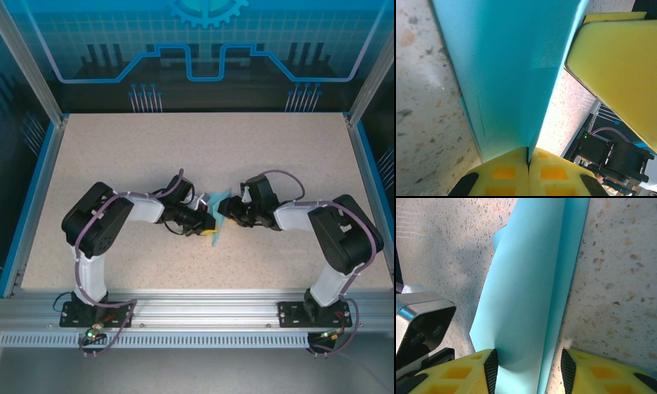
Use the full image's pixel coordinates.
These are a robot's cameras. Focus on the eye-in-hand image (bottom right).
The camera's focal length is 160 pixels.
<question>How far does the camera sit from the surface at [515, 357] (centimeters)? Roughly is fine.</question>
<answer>10</answer>
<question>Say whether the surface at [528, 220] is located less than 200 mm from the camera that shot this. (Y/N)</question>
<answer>Y</answer>
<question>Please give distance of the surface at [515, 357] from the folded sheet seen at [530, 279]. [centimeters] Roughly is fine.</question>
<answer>5</answer>
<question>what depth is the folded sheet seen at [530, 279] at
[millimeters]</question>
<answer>88</answer>
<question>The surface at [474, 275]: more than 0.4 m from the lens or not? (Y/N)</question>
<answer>N</answer>
